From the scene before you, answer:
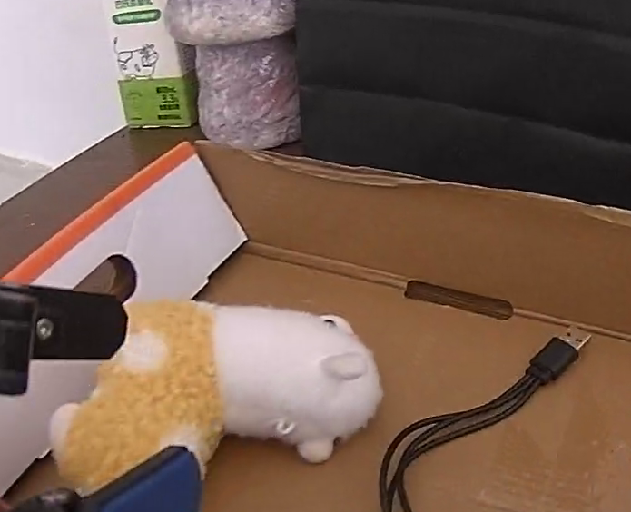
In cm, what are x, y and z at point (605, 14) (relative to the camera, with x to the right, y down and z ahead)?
(15.0, -13.2, 32.2)

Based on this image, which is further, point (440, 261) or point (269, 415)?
point (440, 261)

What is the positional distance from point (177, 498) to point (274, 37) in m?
0.430

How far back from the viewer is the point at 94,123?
83.9 cm

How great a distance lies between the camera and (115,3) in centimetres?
55.1

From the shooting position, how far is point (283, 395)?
10.23 inches

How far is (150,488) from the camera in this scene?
0.351ft

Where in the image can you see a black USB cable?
[468,419]

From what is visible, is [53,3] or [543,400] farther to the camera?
[53,3]

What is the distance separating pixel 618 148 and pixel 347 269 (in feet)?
0.560

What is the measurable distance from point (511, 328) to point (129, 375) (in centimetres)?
18.6

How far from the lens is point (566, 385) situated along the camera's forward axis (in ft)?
0.948

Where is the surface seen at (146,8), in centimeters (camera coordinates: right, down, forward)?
(-15.0, -21.1, 54.3)

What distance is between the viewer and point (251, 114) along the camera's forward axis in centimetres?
52.1

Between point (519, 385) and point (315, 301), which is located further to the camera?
point (315, 301)

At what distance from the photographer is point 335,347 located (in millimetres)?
266

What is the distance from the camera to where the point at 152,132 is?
0.603m

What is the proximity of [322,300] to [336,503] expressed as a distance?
0.130 m
